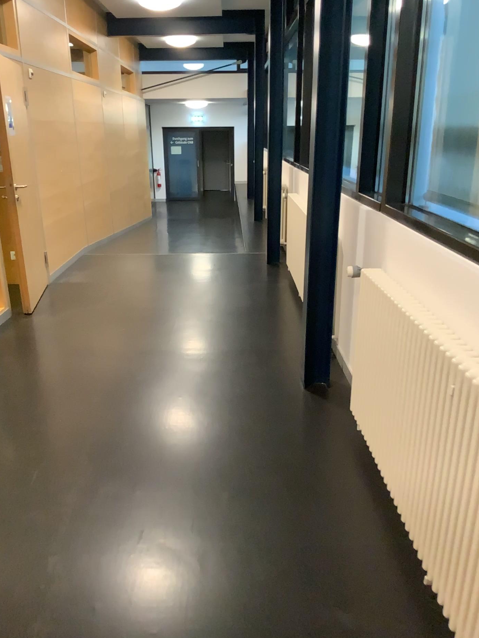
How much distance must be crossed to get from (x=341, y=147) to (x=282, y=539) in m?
2.13

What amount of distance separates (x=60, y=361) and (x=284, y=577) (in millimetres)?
2292

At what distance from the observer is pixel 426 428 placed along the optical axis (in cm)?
173

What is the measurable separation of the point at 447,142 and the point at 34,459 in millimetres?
2351

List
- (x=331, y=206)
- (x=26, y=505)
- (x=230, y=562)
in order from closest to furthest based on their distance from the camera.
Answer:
1. (x=230, y=562)
2. (x=26, y=505)
3. (x=331, y=206)

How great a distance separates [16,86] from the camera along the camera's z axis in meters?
4.43

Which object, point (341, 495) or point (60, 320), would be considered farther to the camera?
point (60, 320)

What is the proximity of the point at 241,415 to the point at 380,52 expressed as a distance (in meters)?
2.06

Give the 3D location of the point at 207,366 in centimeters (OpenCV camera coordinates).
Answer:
(-21, 31, 351)

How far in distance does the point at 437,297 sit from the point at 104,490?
1557mm

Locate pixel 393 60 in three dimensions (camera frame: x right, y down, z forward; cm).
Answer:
(74, -124, 262)

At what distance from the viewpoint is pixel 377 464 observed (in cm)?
233

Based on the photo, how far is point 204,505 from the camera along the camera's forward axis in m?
2.22

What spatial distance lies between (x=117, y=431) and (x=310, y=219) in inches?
60.3

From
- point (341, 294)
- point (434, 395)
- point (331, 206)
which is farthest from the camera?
point (341, 294)

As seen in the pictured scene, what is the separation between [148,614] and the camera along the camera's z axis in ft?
5.66

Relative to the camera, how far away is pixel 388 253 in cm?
250

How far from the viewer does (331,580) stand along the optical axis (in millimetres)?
1847

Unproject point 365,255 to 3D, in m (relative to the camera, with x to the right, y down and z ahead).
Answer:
(0.68, -0.34, 2.96)

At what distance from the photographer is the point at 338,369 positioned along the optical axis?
3324 millimetres

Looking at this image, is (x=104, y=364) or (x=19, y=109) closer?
(x=104, y=364)

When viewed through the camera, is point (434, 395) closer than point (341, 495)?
Yes

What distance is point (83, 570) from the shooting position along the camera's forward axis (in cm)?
190
